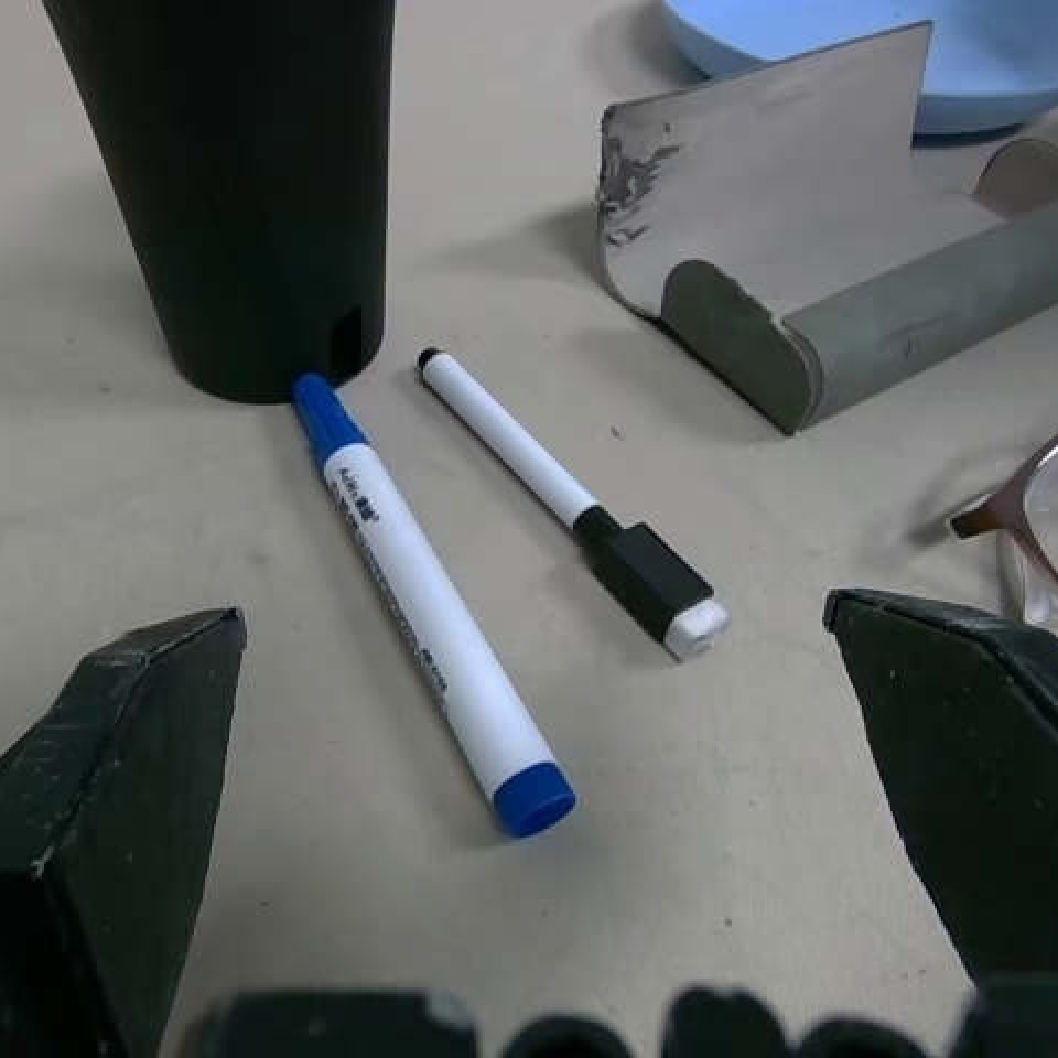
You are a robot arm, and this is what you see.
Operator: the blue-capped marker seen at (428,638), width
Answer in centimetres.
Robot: About 1.2 cm across.
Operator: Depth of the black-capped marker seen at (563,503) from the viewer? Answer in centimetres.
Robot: Depth: 18.4 cm.
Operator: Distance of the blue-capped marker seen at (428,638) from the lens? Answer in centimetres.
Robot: Its depth is about 15.6 cm.
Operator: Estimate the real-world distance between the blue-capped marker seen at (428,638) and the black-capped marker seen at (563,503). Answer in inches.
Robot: approx 1.8 in
